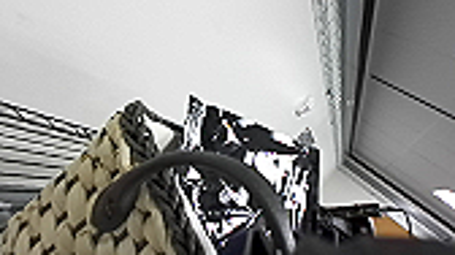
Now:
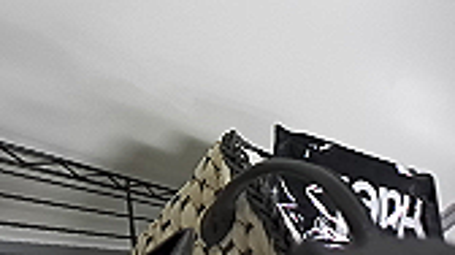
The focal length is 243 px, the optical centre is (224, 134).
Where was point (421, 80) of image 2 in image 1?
[245, 31]
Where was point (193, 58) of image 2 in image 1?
out of view
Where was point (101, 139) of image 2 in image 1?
out of view
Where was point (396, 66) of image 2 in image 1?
[222, 16]
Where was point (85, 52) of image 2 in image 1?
out of view
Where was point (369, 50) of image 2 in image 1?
out of view
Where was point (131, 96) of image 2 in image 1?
out of view
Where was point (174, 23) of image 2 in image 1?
out of view
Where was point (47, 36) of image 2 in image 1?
out of view
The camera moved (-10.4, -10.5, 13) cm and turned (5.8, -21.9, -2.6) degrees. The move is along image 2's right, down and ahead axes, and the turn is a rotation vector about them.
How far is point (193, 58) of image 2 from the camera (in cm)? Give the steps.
In image 1: out of view, so can't triangulate
Depth: about 33.8 cm
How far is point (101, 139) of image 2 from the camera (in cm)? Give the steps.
In image 1: out of view, so can't triangulate
Depth: about 34.9 cm
